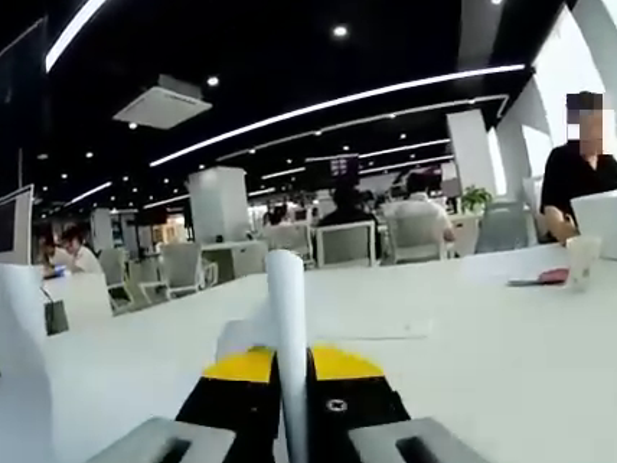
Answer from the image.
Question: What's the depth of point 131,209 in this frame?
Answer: 503.2 cm

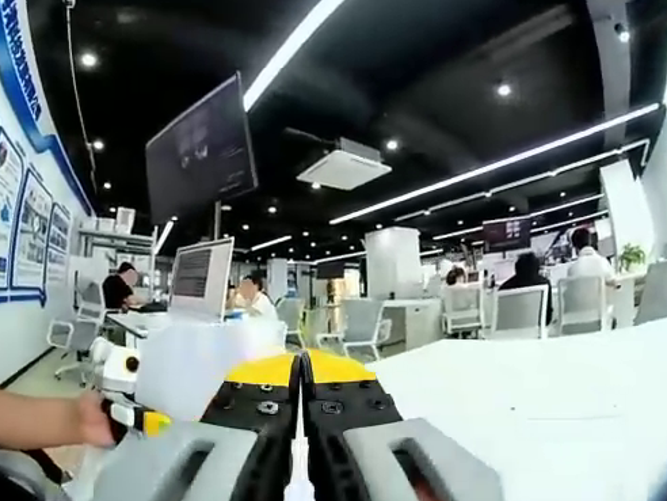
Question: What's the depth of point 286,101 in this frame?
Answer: 265.3 cm

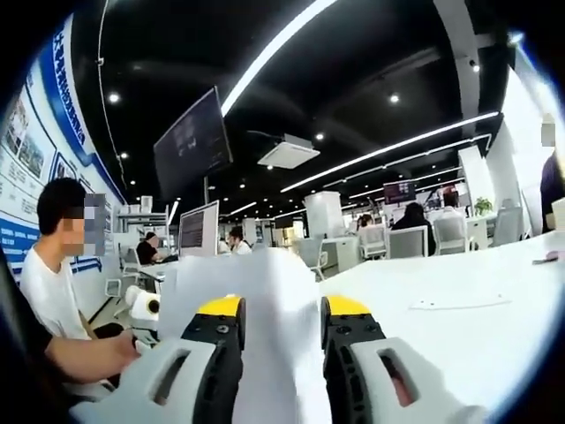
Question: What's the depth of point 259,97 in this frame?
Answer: 230.1 cm

